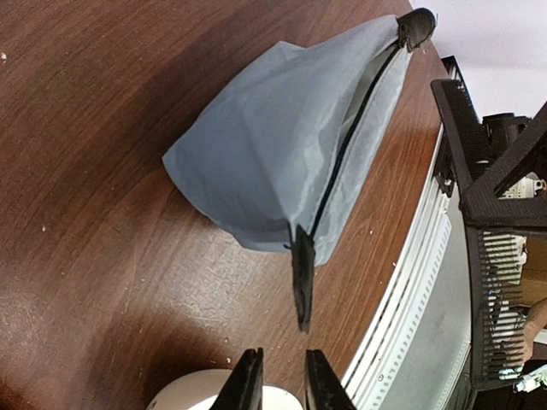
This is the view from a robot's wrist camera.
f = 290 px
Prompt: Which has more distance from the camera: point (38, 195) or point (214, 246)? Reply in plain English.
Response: Point (214, 246) is farther.

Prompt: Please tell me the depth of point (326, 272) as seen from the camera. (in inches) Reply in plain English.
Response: The camera is 10.3 in from point (326, 272).

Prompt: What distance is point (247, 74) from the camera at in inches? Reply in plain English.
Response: Roughly 7.3 in.

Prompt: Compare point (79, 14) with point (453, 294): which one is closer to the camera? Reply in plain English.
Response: Point (79, 14) is in front.

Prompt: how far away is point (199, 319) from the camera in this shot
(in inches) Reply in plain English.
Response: Its depth is about 7.4 in.

